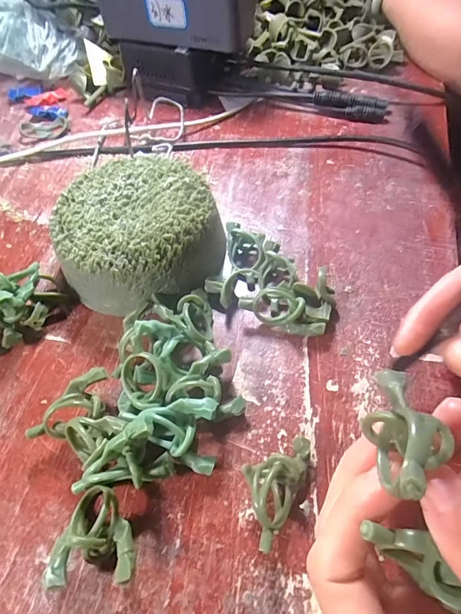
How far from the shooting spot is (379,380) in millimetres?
205

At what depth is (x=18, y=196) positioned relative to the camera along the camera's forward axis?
0.307 metres

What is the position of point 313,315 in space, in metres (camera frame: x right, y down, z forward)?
(0.049, 0.005, 0.220)

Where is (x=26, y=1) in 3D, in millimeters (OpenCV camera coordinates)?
(-202, -302, 367)

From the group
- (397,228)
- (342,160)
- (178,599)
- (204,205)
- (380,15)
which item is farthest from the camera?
(380,15)

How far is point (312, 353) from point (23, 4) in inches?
17.22

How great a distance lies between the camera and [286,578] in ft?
0.521

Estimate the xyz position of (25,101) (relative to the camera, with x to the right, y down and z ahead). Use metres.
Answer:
(-0.206, -0.207, 0.373)

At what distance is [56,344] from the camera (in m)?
0.228

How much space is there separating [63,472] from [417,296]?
0.742 ft

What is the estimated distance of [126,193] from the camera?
0.231 m

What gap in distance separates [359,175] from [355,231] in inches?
2.50

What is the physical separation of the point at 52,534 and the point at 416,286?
0.244 meters

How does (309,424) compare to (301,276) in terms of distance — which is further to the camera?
(301,276)

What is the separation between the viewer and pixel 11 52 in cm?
36.5

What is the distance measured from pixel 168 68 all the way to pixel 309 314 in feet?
0.915

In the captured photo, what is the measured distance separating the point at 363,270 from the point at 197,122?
21.0cm

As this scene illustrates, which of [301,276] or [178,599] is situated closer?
[178,599]

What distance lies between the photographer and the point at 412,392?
7.88 inches

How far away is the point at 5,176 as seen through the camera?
0.322 m

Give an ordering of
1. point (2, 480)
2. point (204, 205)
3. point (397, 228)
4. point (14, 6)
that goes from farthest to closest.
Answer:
point (14, 6) → point (397, 228) → point (204, 205) → point (2, 480)

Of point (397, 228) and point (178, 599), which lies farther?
point (397, 228)

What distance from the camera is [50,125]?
356 millimetres
